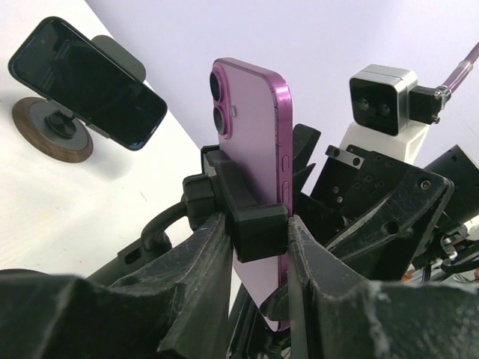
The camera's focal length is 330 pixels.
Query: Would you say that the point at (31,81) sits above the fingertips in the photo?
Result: Yes
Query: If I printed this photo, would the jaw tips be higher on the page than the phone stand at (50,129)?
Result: No
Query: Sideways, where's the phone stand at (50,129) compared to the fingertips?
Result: Left: 0.251 meters
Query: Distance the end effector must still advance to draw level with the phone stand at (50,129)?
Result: ~0.198 meters
